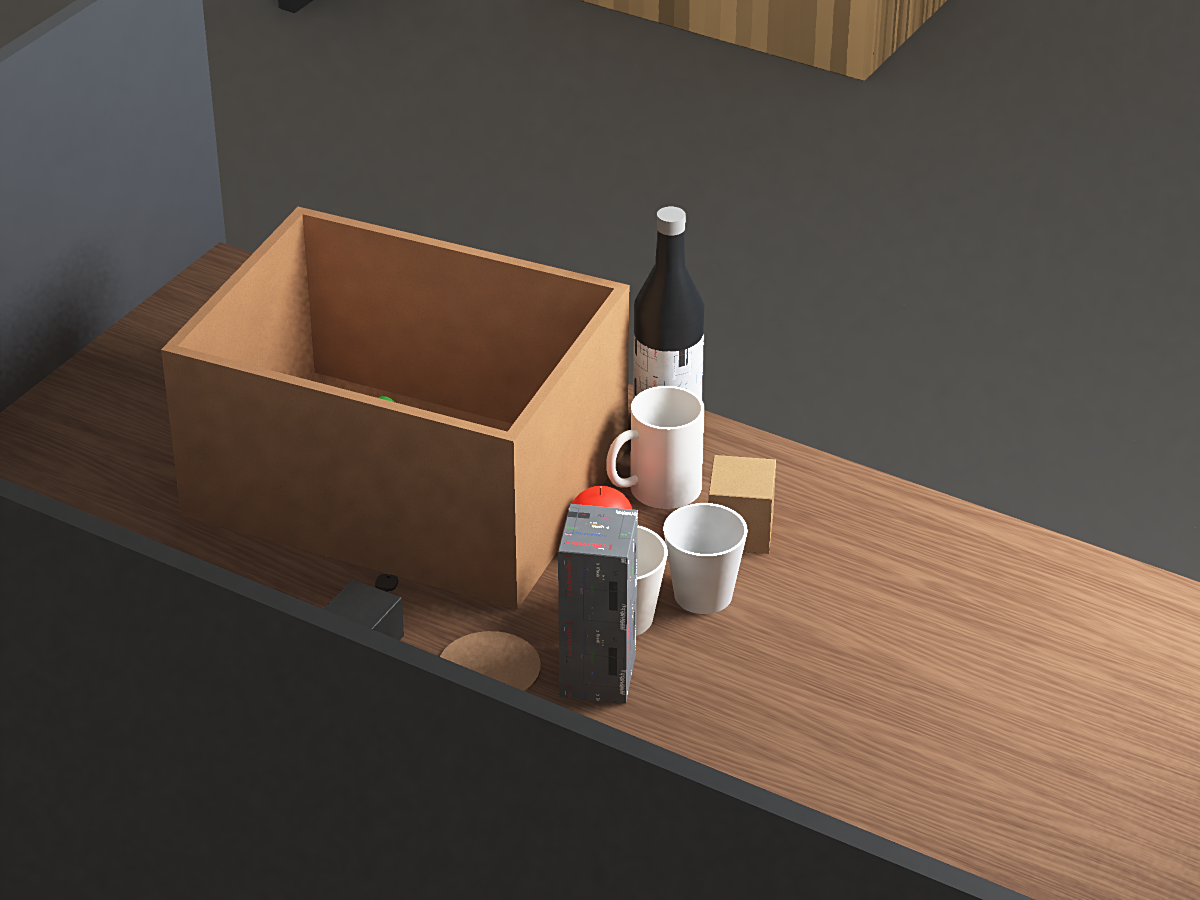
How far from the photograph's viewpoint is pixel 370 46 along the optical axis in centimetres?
533.6

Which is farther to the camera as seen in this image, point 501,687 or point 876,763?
point 876,763

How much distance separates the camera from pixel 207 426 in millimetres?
2815

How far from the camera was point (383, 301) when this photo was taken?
9.876 feet

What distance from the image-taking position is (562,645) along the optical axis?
2.639 meters

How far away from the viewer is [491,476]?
269.3 cm

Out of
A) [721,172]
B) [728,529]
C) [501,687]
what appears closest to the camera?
[501,687]

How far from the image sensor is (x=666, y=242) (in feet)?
9.319

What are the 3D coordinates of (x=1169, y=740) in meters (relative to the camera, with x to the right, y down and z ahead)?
(0.559, 0.285, 2.635)

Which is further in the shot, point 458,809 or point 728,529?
point 728,529

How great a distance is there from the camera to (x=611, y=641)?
103.41 inches

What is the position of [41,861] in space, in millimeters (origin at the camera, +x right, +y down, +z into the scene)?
(-559, 412, 2687)

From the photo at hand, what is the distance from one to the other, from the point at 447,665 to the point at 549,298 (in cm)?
78.7

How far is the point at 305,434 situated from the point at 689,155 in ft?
7.726

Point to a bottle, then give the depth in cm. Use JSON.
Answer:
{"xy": [668, 315], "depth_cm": 287.3}

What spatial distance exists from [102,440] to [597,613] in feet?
2.333

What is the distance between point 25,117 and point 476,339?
548mm

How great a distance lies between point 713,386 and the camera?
4429mm
